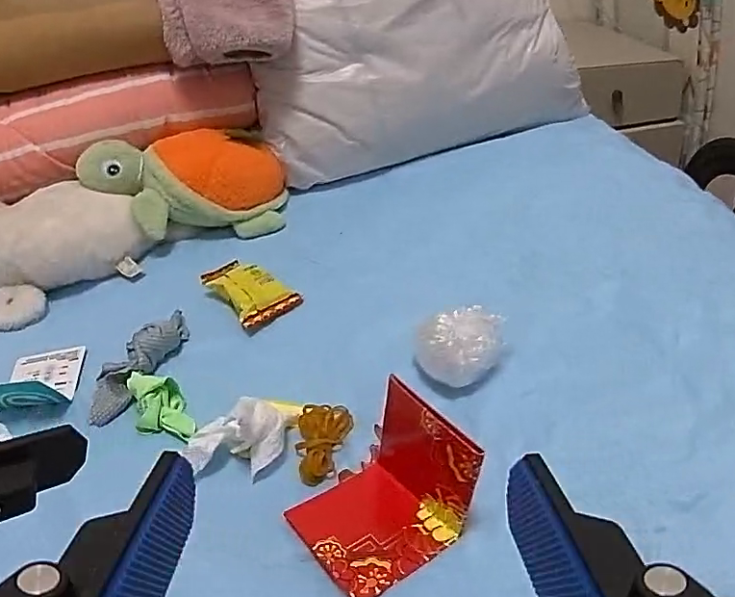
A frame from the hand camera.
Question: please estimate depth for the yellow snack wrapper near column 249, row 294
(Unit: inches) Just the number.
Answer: 22.4

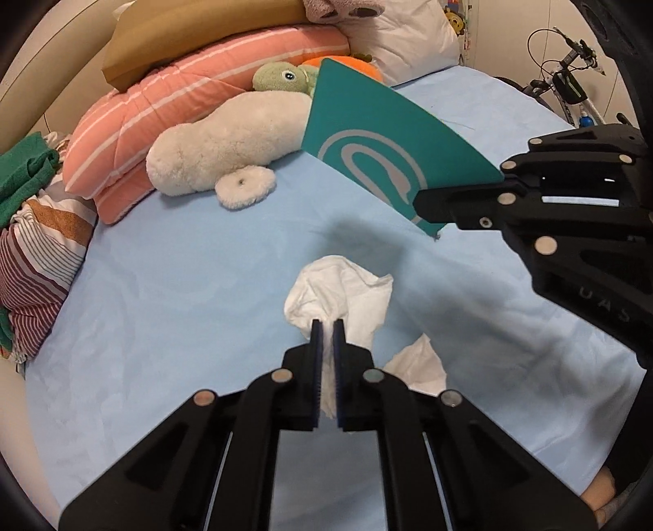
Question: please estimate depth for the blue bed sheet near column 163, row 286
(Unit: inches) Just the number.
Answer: 10.5

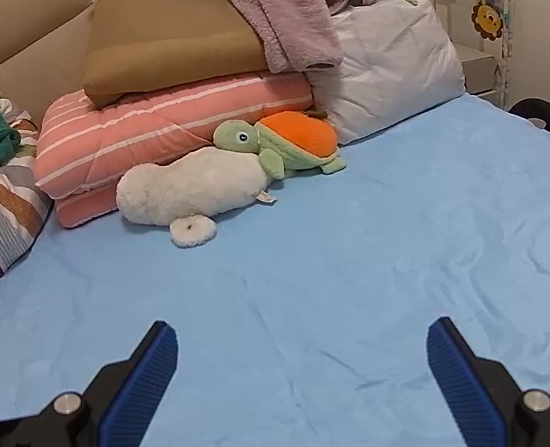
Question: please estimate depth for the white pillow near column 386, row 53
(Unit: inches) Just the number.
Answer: 30.5

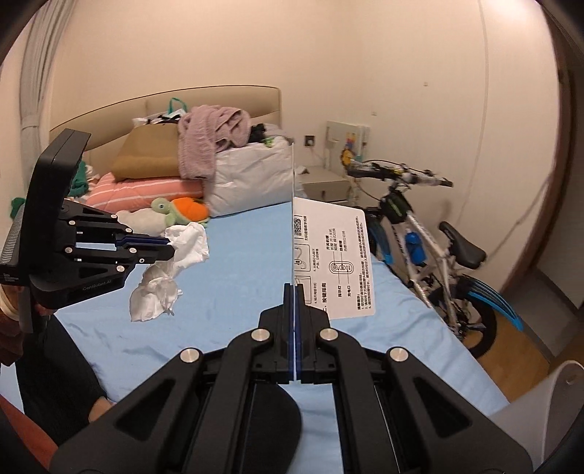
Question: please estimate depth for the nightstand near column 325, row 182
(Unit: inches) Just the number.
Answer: 60.4

